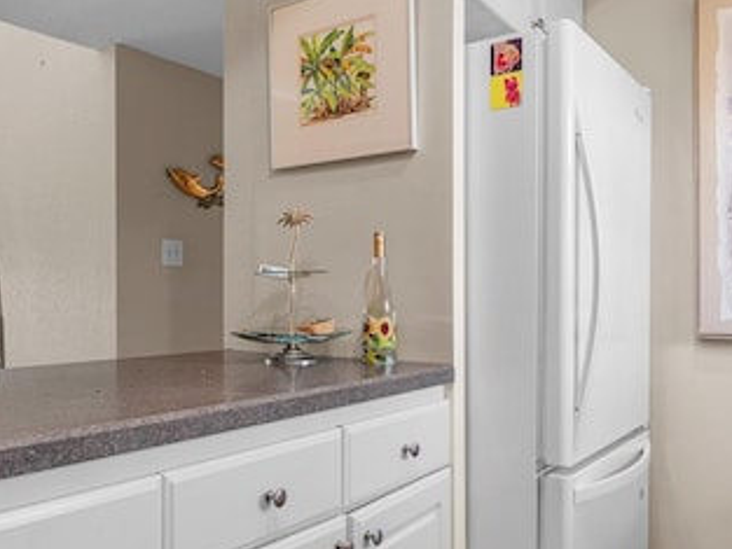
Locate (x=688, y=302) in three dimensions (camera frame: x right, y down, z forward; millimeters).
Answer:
(1008, 91, 2370)

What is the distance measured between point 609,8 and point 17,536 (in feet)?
7.92

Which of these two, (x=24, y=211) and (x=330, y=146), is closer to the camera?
(x=330, y=146)

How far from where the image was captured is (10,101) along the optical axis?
359 centimetres

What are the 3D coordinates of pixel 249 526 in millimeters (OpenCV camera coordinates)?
(-192, 410, 1157)

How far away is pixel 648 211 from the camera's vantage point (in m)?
2.30

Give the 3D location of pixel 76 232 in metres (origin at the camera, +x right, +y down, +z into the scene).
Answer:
(-1.36, -0.19, 3.29)

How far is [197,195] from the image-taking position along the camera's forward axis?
3.47 metres

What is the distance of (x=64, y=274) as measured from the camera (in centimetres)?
334

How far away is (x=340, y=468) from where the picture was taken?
4.49 feet

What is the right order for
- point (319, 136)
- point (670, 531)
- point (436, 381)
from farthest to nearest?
point (670, 531) → point (319, 136) → point (436, 381)

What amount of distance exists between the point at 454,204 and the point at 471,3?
0.52 m

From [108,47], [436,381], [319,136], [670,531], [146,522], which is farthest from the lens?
[108,47]

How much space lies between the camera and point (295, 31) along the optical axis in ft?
6.65

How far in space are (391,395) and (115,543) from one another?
0.72m

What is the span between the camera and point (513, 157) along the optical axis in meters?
1.74

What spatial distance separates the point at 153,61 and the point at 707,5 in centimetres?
226

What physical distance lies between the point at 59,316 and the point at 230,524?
8.39 feet

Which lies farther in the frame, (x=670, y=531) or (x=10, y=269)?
(x=10, y=269)

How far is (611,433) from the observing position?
1942 millimetres

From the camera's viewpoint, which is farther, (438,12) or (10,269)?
(10,269)

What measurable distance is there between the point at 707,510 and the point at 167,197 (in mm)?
2506

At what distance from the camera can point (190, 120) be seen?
3550mm
